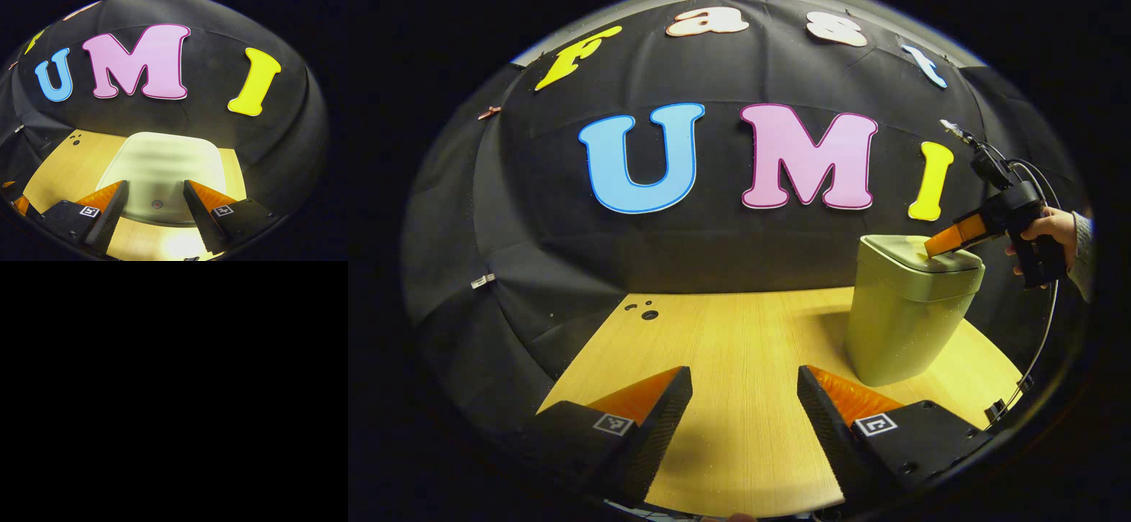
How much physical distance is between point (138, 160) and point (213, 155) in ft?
0.478

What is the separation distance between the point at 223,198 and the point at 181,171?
0.104m

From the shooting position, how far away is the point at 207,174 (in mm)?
185

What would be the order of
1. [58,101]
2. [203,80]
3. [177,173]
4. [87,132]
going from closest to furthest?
[177,173]
[203,80]
[58,101]
[87,132]

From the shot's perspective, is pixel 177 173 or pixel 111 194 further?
pixel 177 173

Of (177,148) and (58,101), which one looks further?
(58,101)

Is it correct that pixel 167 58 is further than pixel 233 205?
Yes

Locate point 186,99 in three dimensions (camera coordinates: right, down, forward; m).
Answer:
(0.044, -0.114, 0.364)

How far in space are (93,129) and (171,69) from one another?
603 millimetres

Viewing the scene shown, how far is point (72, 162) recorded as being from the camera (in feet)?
1.352

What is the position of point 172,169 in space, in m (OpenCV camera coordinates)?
(-0.001, 0.075, 0.190)

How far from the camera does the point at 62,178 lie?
315 mm

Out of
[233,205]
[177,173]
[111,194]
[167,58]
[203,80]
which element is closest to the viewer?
[233,205]

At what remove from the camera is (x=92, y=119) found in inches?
19.49

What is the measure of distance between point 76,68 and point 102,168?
1.649 feet

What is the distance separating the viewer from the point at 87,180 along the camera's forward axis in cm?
36.1

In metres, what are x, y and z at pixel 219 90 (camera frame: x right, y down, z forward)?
(0.146, -0.140, 0.323)

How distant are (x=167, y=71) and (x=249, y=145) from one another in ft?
1.815

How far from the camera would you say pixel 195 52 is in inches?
9.57

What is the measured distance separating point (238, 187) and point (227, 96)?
1.421 feet

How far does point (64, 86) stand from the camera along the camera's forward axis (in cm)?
29.0

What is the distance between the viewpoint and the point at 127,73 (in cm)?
29.5

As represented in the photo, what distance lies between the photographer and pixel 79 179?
0.352 meters
